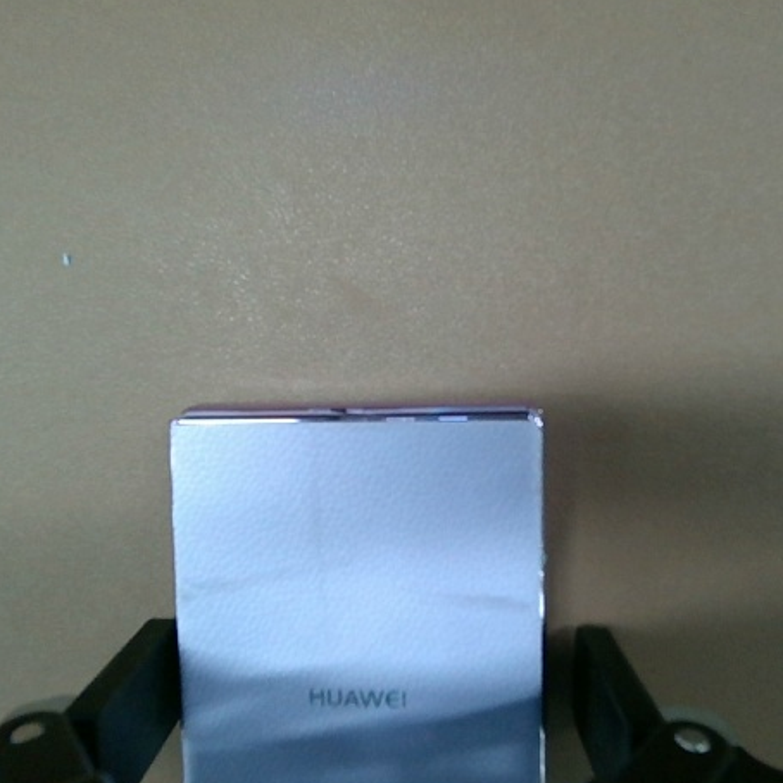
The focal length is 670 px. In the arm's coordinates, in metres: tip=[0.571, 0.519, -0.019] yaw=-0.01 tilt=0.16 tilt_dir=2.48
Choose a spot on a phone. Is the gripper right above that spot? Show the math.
Phone: at (356, 583)
Going straight down, the gripper lands at: (386, 640)
Offset right in the picture ≈ 0.001 m
Offset up in the picture ≈ 0.024 m
Picture right, in the arm's axes = (cos(yaw), sin(yaw)) = (cos(-0.01), sin(-0.01)) = (1.000, -0.010)
Picture up, in the arm's axes = (-sin(yaw), cos(yaw)) = (0.010, 1.000)
Move = offset right * picture right + offset up * picture up = 0.001 * (1.000, -0.010) + 0.024 * (0.010, 1.000) = (0.001, 0.024) m
Goal = tip + move = (0.571, 0.519) + (0.001, 0.024) = (0.572, 0.543) m
Distance to move = sqrt(0.001^2 + 0.024^2) = 0.024 m
Lined up (within 0.02 m)? 0.024 >= 0.02, so no
